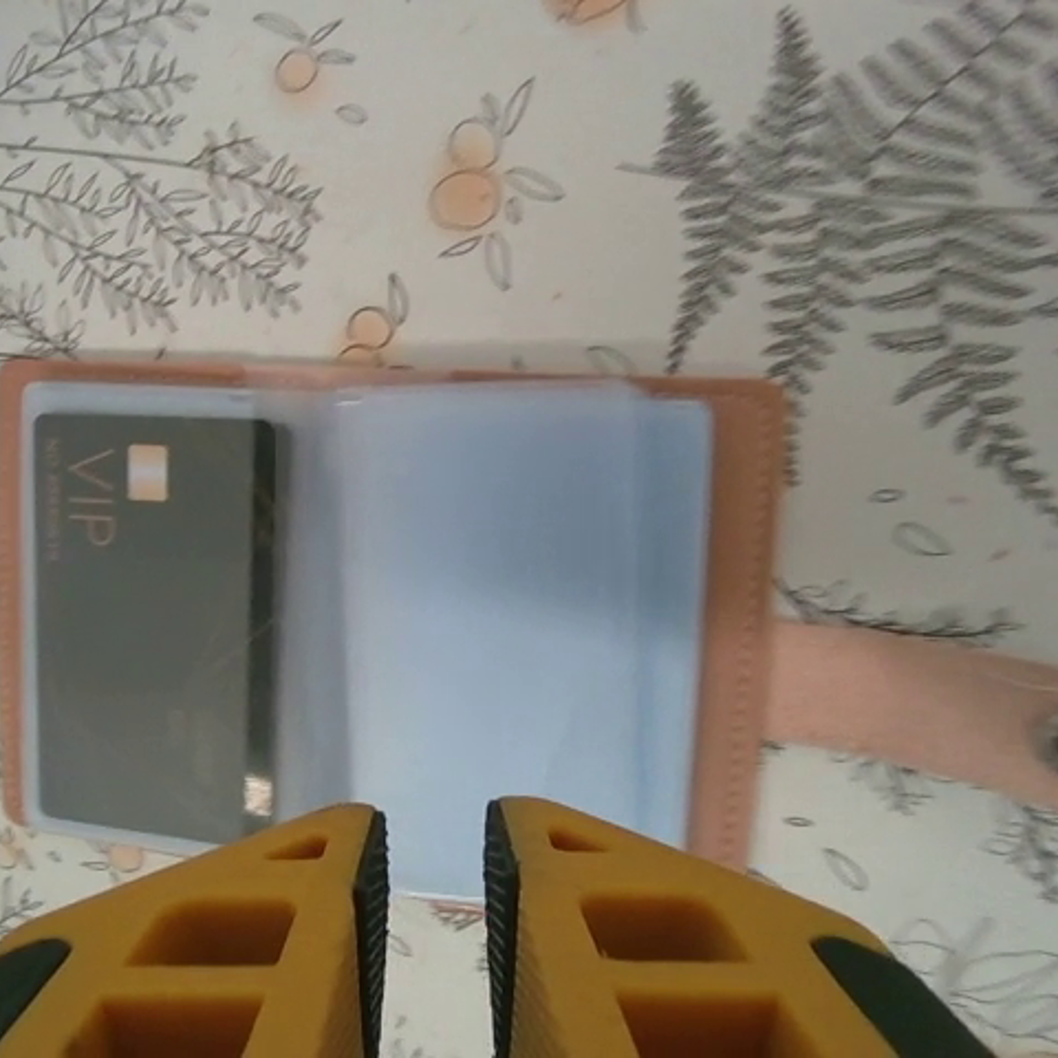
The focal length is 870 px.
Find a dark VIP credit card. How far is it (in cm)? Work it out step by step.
Pixel: (155, 629)
Edges: (142, 832), (161, 416)
Size in the image = sqrt((161 - 142)^2 + (832 - 416)^2) = 416 px
Physical size ≈ 8.9 cm
Distance = focal length * physical size / size in the image = 870 * 8.9 / 416 = 18.6 cm
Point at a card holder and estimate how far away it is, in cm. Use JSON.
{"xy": [386, 640], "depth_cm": 16.6}
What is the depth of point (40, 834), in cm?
20.1
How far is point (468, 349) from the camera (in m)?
0.163
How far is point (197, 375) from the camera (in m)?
0.177
